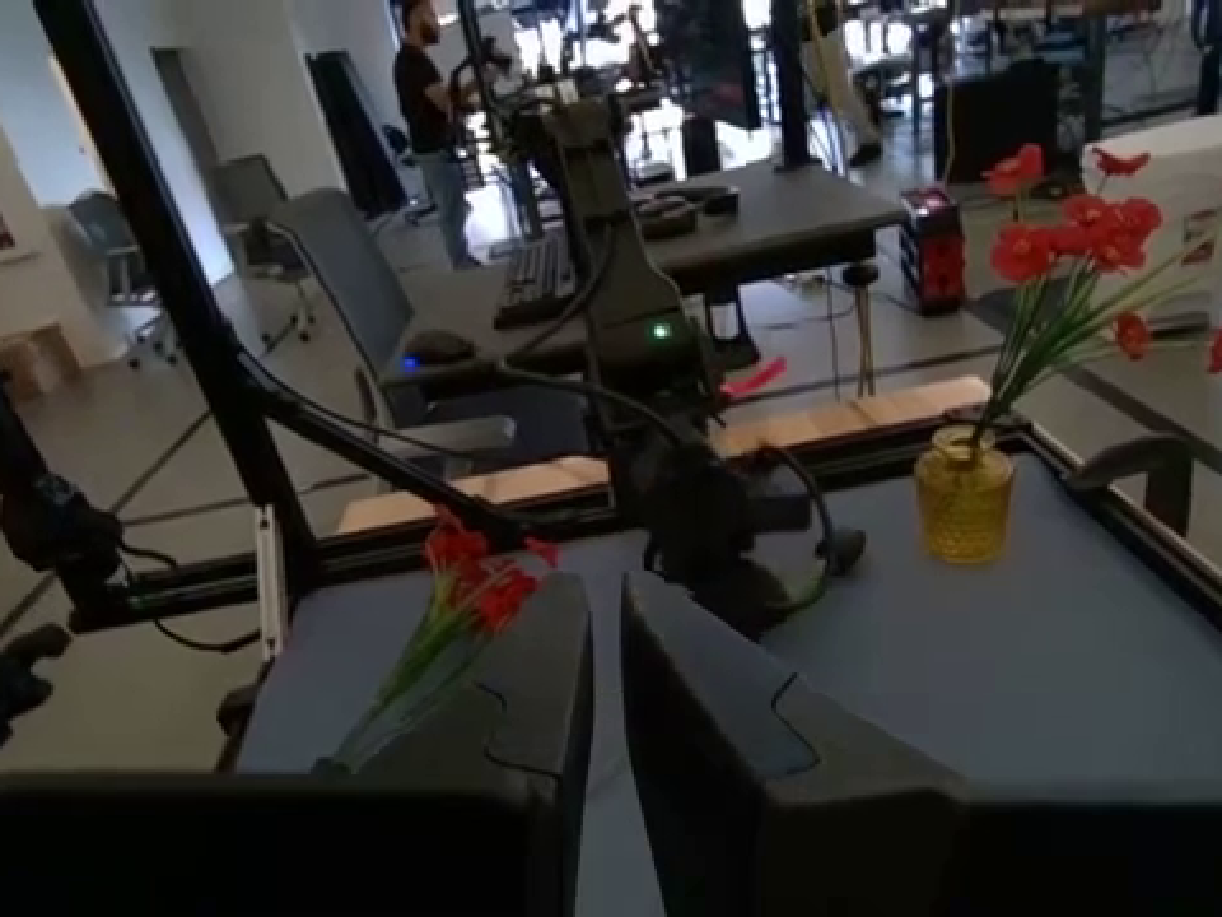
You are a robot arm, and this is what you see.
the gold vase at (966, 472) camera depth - 647mm
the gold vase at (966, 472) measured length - 113mm
